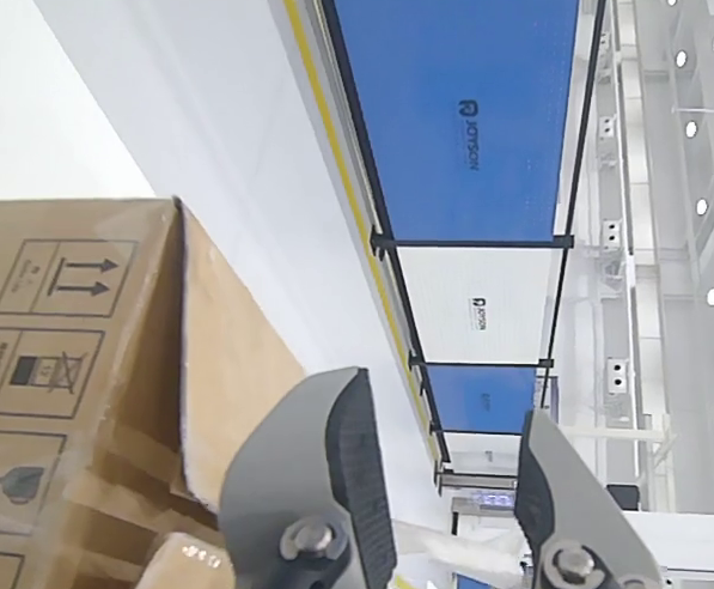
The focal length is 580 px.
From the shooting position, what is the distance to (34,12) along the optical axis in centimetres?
40.0

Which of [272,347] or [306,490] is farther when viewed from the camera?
[272,347]

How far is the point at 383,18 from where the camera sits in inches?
95.18

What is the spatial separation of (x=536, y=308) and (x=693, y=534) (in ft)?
9.731

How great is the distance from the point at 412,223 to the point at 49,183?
288.8cm

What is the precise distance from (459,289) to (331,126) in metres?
1.327

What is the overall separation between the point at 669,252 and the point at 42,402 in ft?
26.091

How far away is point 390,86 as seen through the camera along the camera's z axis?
2637mm

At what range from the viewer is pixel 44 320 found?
222 mm

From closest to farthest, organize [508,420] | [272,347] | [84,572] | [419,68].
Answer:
[84,572] < [272,347] < [419,68] < [508,420]

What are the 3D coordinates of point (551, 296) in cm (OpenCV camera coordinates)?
(119.3, -0.4, 346.6)

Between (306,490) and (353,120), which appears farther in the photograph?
(353,120)

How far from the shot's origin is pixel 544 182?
2.822 metres

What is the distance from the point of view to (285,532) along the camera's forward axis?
8.8 cm

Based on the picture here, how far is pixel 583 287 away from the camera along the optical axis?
6.780 metres

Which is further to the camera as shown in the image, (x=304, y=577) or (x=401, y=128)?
(x=401, y=128)

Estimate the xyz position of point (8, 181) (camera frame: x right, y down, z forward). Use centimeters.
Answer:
(-19.6, -6.1, 37.2)

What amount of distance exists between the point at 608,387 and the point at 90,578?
6.963 meters

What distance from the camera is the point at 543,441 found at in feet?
0.359

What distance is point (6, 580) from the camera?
0.167m

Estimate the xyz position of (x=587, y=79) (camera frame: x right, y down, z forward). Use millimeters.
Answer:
(928, -866, 2395)

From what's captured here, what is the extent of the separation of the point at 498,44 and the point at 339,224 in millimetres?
1014

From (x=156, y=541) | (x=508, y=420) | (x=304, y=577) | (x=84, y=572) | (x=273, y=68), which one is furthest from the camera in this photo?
(x=508, y=420)
